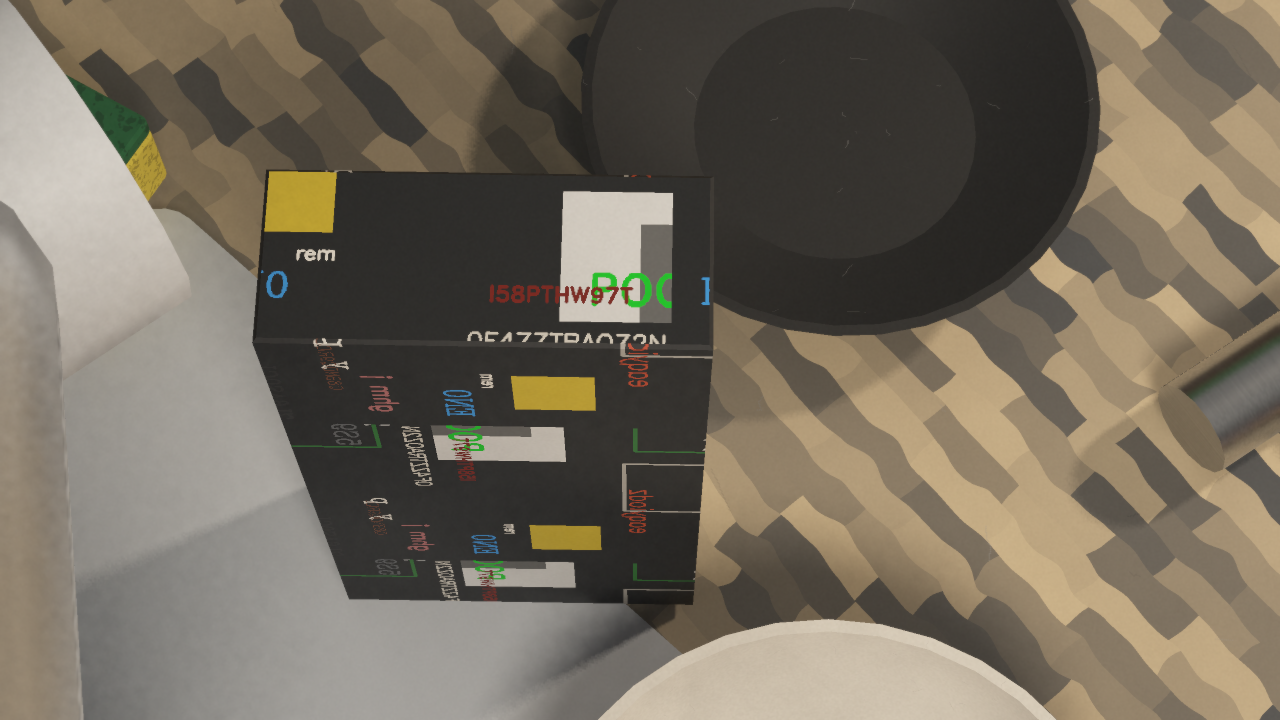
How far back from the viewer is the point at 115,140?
656mm

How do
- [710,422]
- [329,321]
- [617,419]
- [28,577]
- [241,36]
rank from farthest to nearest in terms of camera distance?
[241,36] → [710,422] → [617,419] → [329,321] → [28,577]

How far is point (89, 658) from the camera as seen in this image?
2.093ft

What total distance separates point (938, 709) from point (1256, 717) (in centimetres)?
9.2

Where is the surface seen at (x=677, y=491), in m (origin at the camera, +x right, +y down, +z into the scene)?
(0.008, 0.030, 0.558)

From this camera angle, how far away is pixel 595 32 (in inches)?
26.85

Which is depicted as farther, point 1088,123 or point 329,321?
point 1088,123

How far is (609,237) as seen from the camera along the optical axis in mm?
488

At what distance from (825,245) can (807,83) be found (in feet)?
0.165

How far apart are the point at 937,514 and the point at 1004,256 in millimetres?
71

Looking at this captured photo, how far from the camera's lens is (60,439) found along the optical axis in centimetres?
32.0

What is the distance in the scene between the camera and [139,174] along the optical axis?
0.670 m

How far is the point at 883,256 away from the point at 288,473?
17.1 centimetres

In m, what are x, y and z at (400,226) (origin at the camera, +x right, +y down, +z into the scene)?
(-0.047, -0.026, 0.488)

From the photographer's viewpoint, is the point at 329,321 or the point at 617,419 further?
the point at 617,419

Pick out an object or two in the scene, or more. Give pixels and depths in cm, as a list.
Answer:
- plate (853, 144): 69.2 cm

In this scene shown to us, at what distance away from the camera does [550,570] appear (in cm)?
61.7

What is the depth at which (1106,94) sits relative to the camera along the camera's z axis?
2.305 ft
